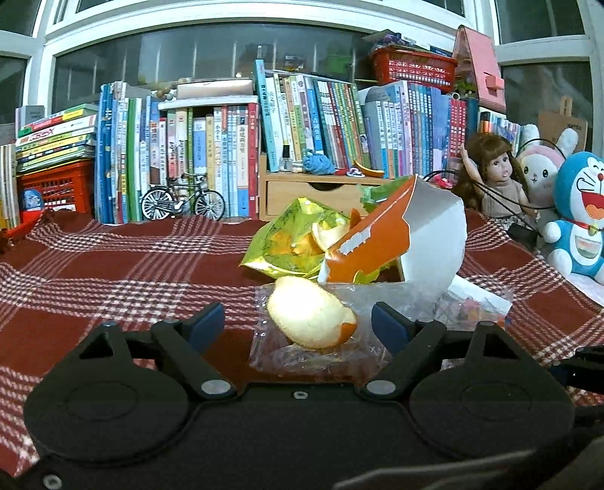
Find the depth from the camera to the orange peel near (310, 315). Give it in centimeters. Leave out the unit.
16.5
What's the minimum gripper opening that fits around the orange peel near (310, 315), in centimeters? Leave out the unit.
4.0
